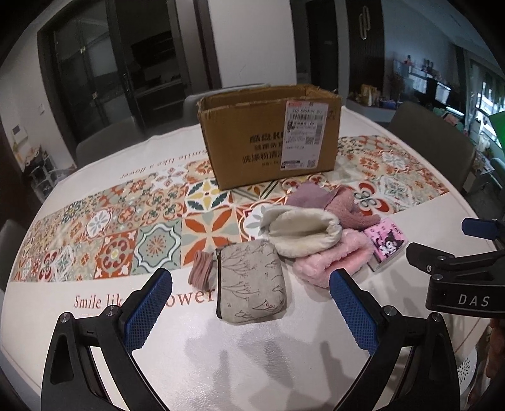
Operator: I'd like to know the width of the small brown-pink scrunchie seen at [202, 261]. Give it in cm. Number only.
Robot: 2.2
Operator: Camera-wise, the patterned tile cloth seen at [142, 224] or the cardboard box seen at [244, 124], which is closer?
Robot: cardboard box
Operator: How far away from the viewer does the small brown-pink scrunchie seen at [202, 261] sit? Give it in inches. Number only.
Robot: 8.5
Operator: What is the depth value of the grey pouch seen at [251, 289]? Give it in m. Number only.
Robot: 0.205
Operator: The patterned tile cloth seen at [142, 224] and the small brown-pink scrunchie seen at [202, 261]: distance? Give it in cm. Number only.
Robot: 18.0
